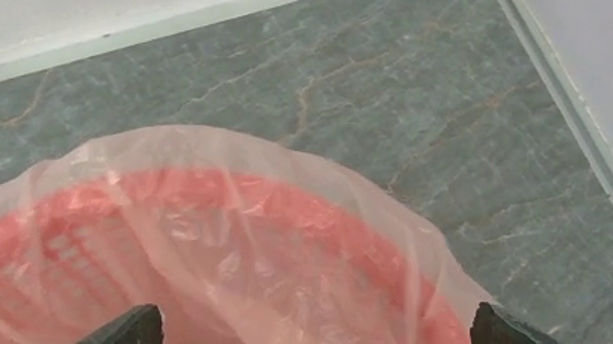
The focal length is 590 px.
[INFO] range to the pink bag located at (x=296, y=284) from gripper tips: 10 cm.
